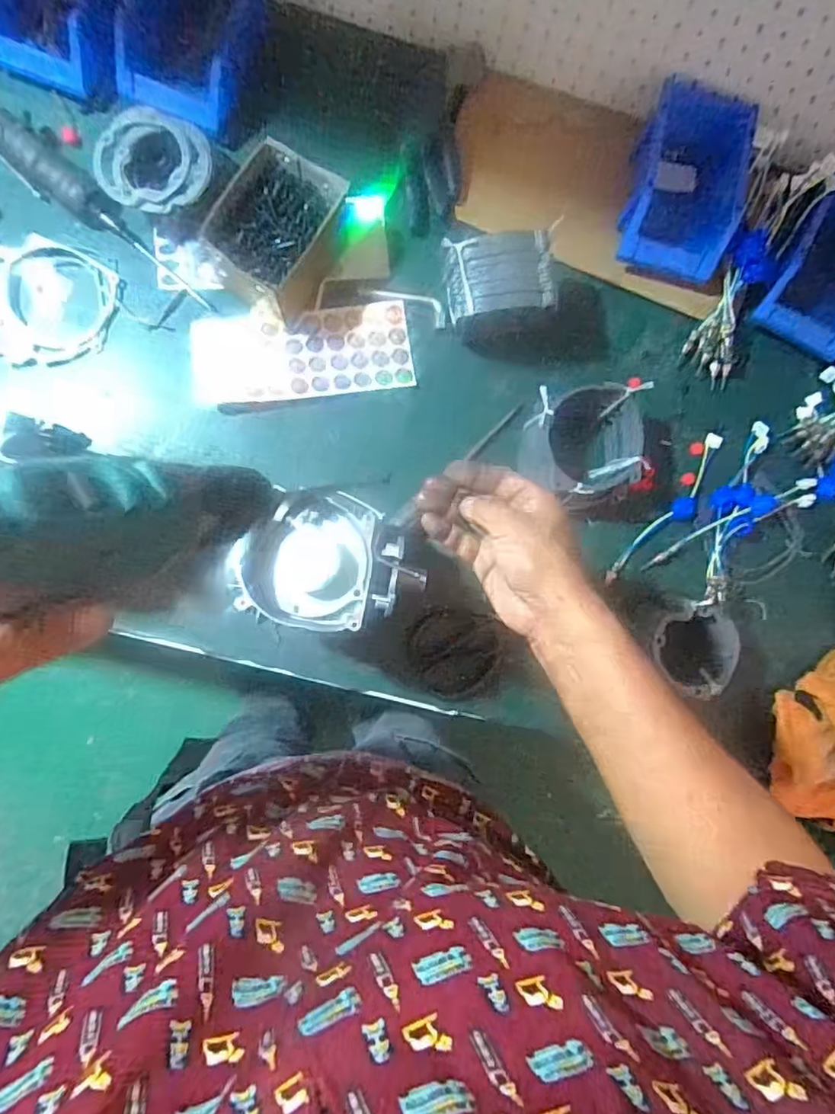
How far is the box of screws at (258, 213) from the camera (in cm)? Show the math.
Endpoints: (313, 163), (237, 298)
True size: about 16.9 cm
Apparent size = sqrt((313 - 237)^2 + (298 - 163)^2) = 155 px
Focal length: about 600 px
Distance = focal length * true size / apparent size = 600 * 16.9 / 155 = 65.4 cm
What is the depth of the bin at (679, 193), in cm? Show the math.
Endpoints: (712, 88), (663, 282)
True size: about 22.7 cm
Apparent size = sqrt((712 - 663)^2 + (282 - 88)^2) = 200 px
Distance = focal length * true size / apparent size = 600 * 22.7 / 200 = 68.1 cm
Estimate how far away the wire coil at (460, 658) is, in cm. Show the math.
Endpoints: (405, 650), (502, 650)
True size: about 11.5 cm
Apparent size = 502 - 405 = 97 px
Distance = focal length * true size / apparent size = 600 * 11.5 / 97 = 71.1 cm
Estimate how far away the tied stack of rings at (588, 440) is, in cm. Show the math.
Endpoints: (581, 386), (581, 513)
True size: about 14.5 cm
Apparent size = 513 - 386 = 127 px
Distance = focal length * true size / apparent size = 600 * 14.5 / 127 = 68.5 cm
